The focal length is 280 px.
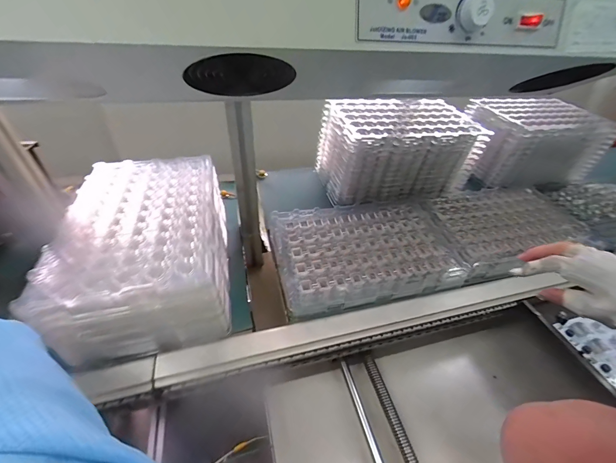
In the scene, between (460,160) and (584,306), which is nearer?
(584,306)

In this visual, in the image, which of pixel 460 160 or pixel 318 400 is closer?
pixel 318 400

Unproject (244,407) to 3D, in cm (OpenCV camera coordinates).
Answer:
(-21.9, 60.8, 96.6)

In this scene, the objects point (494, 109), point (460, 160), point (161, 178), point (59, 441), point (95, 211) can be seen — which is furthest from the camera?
point (494, 109)

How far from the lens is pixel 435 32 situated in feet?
0.884

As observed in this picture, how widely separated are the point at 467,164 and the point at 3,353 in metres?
0.809

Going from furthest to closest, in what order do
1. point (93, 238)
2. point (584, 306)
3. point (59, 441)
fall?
1. point (93, 238)
2. point (584, 306)
3. point (59, 441)

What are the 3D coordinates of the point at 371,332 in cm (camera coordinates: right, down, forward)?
(10.3, 16.4, 45.5)

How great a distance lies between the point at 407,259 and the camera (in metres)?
0.517

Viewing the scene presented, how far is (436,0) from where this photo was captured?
263 millimetres

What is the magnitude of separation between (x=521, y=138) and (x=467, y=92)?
14.07 inches

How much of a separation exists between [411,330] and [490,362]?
19.5cm

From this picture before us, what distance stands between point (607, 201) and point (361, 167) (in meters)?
0.713

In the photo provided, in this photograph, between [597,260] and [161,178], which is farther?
[161,178]

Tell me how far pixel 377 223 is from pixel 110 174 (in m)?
0.518

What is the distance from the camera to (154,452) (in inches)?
31.04

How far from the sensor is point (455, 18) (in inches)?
10.48

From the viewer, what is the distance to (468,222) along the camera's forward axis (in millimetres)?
595

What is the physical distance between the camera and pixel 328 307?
0.468 metres

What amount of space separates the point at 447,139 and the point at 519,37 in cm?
30.6

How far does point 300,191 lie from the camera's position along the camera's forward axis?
0.738m

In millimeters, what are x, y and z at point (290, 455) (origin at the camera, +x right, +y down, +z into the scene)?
(-26, 343, 427)

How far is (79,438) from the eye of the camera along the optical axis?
21.4 cm
